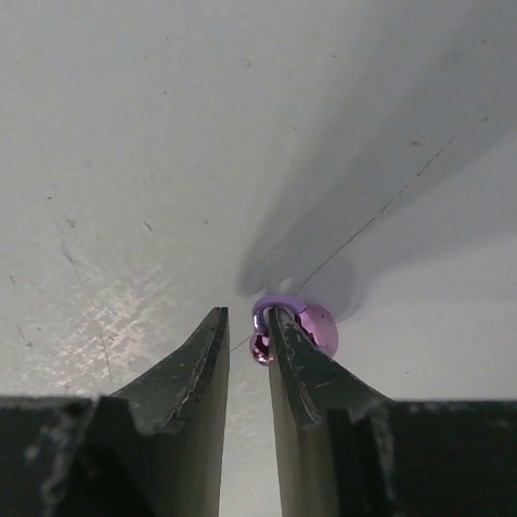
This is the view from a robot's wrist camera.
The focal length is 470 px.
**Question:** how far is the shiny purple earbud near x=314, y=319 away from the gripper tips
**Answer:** 2.1 cm

